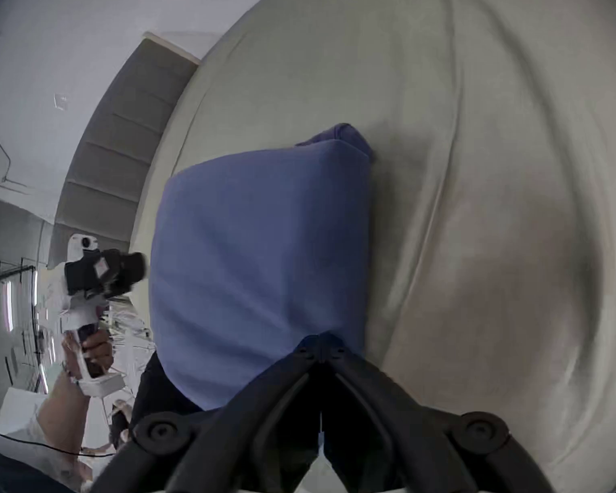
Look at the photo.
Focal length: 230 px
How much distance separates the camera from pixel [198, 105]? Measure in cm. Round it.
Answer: 42 centimetres
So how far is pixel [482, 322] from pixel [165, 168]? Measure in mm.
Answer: 611 millimetres
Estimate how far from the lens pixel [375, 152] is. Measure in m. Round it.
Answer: 0.12 metres
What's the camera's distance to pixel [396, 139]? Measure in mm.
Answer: 109 millimetres
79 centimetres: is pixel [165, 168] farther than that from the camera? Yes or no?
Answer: no
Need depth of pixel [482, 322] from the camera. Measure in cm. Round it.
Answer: 7 centimetres
